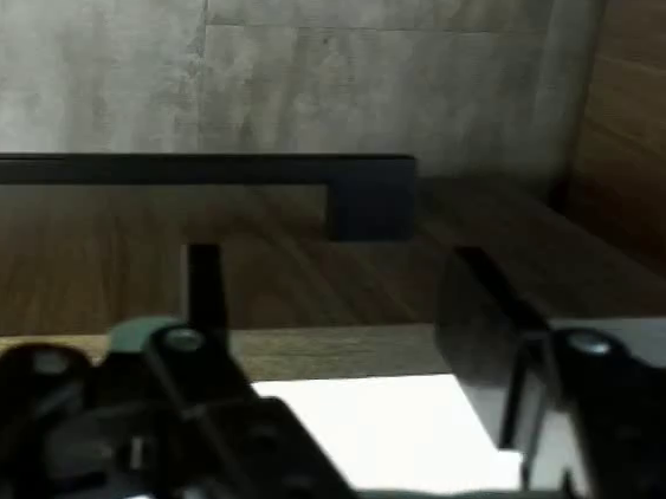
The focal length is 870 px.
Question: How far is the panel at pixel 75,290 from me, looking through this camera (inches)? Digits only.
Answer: 11.6

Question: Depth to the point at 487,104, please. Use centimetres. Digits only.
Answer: 129.0

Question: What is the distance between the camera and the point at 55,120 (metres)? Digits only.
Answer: 1.131

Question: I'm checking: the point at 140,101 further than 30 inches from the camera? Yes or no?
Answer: yes

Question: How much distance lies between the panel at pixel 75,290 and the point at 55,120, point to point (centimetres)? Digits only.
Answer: 90.4

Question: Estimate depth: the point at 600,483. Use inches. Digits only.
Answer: 3.8

